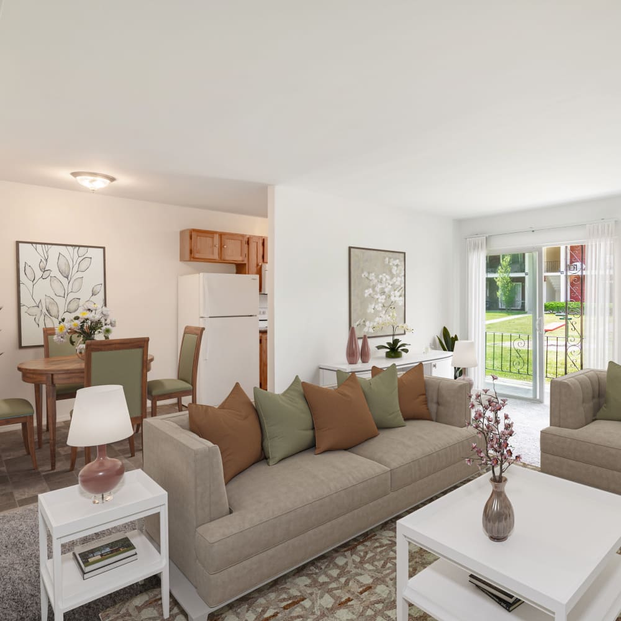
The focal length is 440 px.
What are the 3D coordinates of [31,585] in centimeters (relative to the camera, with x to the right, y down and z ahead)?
(-133, 131, 212)

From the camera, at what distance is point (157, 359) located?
5633 millimetres

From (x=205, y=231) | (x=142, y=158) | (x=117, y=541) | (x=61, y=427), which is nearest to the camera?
(x=117, y=541)

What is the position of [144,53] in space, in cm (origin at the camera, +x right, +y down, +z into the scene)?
(-80, -124, 213)

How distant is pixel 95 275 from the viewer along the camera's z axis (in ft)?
16.8

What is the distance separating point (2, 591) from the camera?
2.07 metres

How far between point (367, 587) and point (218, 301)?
390 cm

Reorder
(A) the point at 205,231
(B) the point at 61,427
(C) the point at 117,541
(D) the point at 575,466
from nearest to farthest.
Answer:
(C) the point at 117,541 < (D) the point at 575,466 < (B) the point at 61,427 < (A) the point at 205,231

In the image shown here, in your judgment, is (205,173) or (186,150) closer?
(186,150)

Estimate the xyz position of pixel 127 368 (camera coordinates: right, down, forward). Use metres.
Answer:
(-1.53, 0.49, 3.71)

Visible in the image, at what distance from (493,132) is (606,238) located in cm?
301

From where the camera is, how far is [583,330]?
219 inches

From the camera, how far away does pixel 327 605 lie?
1959 millimetres

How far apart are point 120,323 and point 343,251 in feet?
9.20

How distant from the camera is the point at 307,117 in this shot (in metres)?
2.89

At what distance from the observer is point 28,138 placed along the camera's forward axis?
326 cm

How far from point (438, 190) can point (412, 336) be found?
2.15 metres

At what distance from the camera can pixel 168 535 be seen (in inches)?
84.4

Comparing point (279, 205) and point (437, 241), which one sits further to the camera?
point (437, 241)

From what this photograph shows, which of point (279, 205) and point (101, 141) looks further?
point (279, 205)

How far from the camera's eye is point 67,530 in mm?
1700

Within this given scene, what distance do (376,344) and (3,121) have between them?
4392 mm

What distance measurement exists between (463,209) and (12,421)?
18.2 feet
